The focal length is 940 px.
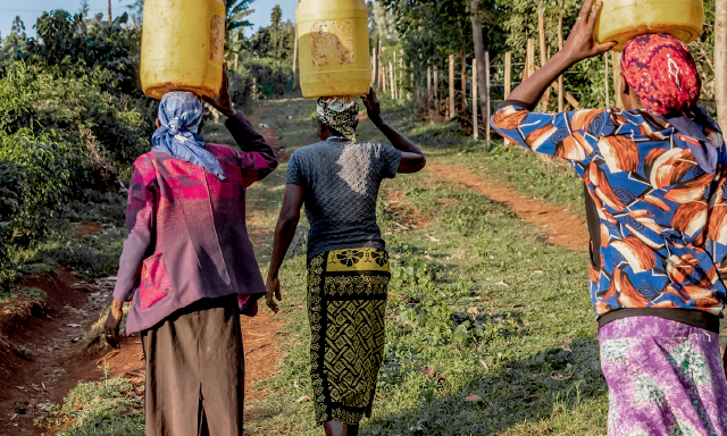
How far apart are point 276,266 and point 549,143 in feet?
7.02

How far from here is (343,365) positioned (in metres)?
4.79

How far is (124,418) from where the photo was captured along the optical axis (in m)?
6.20

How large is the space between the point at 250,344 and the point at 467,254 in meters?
3.45

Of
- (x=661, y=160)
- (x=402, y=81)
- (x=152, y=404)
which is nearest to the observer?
(x=661, y=160)

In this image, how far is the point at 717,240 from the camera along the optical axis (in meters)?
2.97

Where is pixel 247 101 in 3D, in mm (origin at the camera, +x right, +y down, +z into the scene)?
(-5146, -5107, 41652)

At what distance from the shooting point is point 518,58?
2427 cm

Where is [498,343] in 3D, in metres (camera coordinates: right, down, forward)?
(1.00, 0.93, 6.93)

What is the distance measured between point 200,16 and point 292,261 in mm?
6420

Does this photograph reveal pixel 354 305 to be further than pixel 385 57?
No

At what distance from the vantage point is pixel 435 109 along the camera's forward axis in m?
29.8

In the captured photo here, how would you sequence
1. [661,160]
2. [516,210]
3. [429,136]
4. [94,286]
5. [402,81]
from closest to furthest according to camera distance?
1. [661,160]
2. [94,286]
3. [516,210]
4. [429,136]
5. [402,81]

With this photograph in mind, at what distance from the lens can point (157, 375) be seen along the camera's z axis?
4394 millimetres

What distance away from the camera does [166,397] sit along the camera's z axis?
14.4 ft

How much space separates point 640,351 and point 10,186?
27.7 feet

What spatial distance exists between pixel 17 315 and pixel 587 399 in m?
5.56

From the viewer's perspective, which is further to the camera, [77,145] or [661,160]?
[77,145]

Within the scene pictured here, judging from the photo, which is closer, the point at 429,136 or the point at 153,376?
the point at 153,376

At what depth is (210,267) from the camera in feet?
14.3

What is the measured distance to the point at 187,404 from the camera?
4.35 metres

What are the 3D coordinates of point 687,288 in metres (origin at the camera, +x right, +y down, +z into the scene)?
(1.00, 0.22, 2.92)

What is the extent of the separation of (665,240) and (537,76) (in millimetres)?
670
